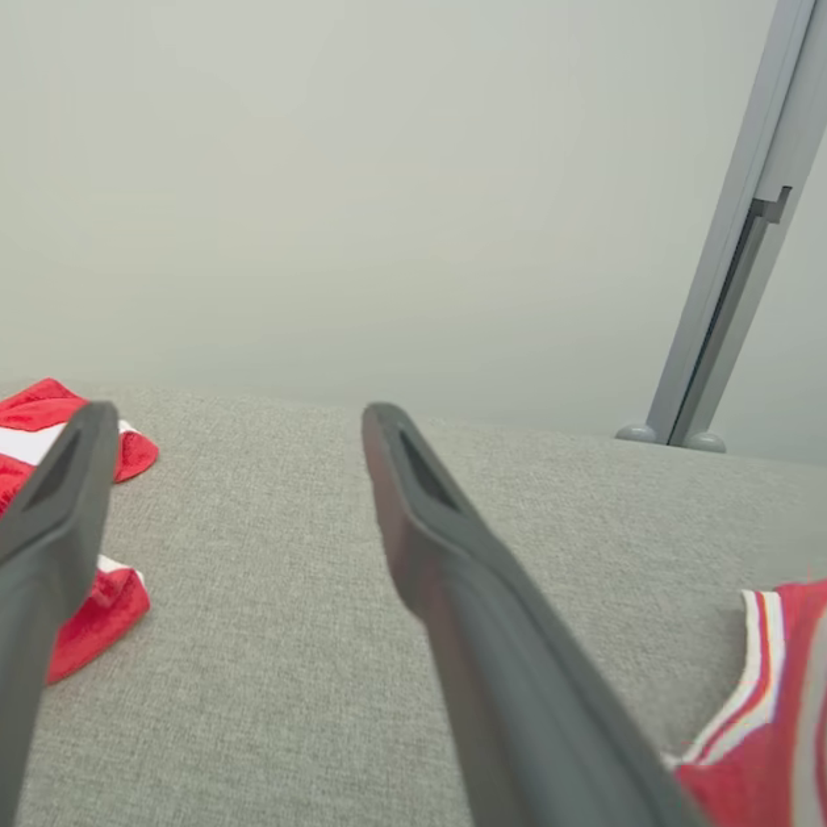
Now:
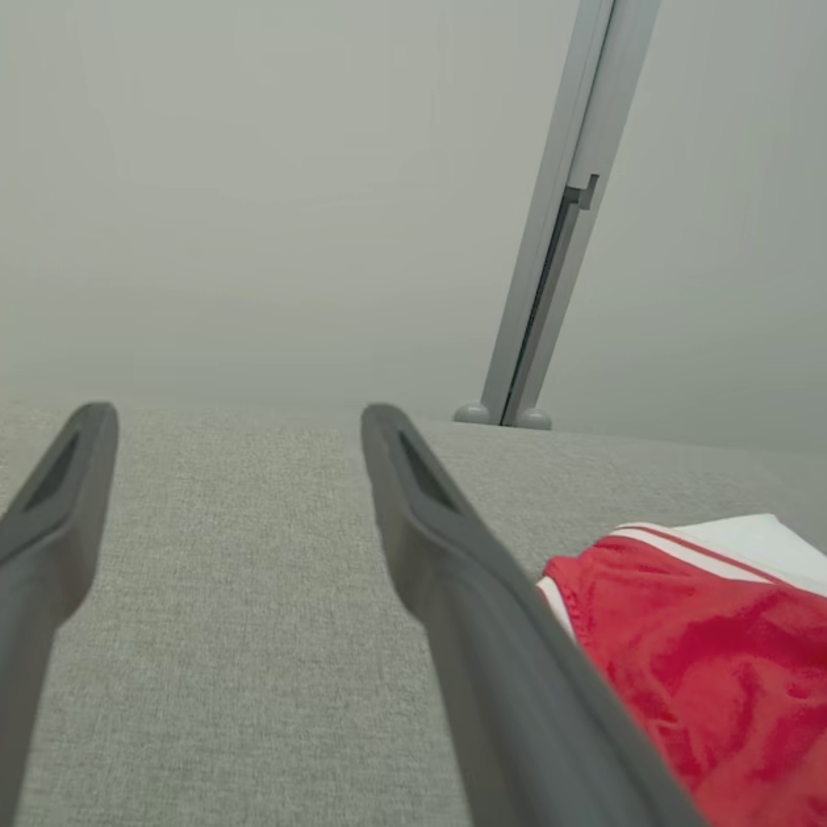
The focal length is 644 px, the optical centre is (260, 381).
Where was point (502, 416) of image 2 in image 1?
[670, 437]
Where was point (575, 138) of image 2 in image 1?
[766, 148]
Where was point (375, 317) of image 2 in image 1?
[534, 330]
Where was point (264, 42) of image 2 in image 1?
[436, 56]
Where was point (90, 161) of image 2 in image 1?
[257, 173]
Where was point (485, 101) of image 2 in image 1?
[667, 110]
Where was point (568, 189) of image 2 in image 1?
[756, 202]
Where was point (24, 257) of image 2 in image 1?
[189, 264]
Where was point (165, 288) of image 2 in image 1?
[320, 296]
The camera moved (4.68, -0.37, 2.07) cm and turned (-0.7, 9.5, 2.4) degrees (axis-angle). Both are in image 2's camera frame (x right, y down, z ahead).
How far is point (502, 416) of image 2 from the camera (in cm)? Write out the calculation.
In image 1: (670, 437)
Lens distortion: small
With the camera's turn undone = (670, 437) rotated by (0.7, -9.5, -2.4) degrees = (534, 411)
Disparity in x = 534 - 502 = 32 px
Pixels from centre = 534 - 260 = 274 px
Depth = (focal length × move right - pixels from centre × move ahead) / disparity = (644 × 4.68 - 274 × 2.07) / 32 = (3013.92 - 567.18) / 32 = 2446.74 / 32 = 76.5 cm
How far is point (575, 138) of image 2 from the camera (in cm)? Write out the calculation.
In image 1: (766, 148)
Lens distortion: too large to triangulate
Estimated depth ≈ 61.2 cm
